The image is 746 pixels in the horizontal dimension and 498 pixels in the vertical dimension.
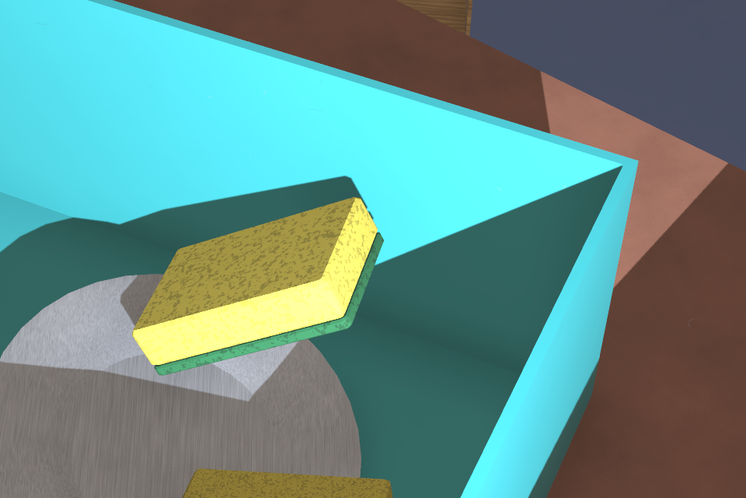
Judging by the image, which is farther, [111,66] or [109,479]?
[111,66]

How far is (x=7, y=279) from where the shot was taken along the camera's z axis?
0.88 meters

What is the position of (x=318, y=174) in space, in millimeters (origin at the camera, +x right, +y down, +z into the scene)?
(-28, -38, 800)

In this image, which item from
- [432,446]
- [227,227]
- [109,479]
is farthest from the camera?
[227,227]

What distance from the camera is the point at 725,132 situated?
2.27m

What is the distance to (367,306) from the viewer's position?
0.86 m

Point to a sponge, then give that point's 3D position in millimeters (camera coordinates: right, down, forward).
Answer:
(260, 288), at (-52, 18, 728)

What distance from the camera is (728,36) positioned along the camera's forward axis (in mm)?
2420

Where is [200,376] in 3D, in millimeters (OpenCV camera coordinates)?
(-89, 65, 803)

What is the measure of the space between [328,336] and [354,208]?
122 millimetres

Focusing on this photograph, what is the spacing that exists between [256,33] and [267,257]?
32.7cm

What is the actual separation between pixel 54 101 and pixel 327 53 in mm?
235

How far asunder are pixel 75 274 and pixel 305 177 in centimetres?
16.2

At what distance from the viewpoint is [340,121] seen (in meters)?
0.77

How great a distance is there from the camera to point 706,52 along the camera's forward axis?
7.848ft

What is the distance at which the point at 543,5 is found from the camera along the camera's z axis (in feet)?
8.09

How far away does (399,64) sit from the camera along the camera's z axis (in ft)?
3.36

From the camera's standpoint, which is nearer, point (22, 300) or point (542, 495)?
point (542, 495)
